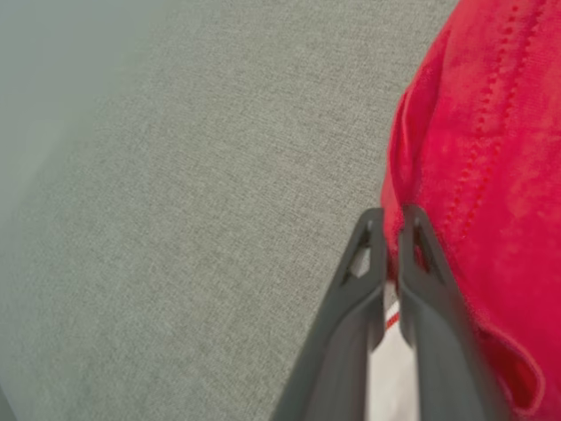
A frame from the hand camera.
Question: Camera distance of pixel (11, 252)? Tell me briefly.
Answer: Roughly 0.39 m.

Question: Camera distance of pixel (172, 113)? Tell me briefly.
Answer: Roughly 0.33 m.

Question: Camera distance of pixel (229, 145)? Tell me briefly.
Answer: Roughly 0.27 m.

